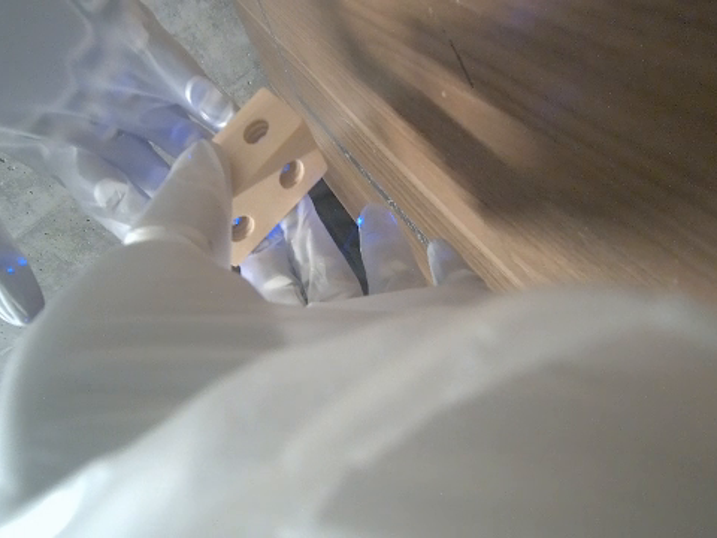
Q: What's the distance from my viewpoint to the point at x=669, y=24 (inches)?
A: ~3.5 inches
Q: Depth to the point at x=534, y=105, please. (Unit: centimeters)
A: ~13.7 centimeters
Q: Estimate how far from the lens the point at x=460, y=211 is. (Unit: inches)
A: ~9.6 inches
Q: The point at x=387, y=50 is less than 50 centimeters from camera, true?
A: yep
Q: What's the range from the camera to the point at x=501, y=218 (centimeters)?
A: ~20.2 centimeters
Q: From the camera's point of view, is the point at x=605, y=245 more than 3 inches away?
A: yep
